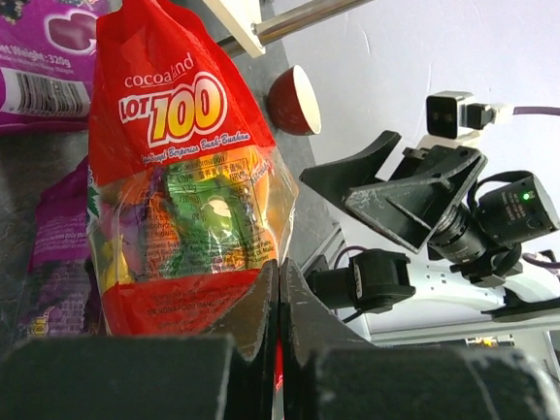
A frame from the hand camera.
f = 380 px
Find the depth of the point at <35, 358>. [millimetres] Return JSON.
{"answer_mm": 33}
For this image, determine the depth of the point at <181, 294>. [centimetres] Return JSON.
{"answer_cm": 14.1}
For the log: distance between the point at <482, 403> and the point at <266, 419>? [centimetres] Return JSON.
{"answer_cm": 4.8}
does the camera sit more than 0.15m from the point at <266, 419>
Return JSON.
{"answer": false}
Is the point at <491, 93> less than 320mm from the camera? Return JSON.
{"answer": false}
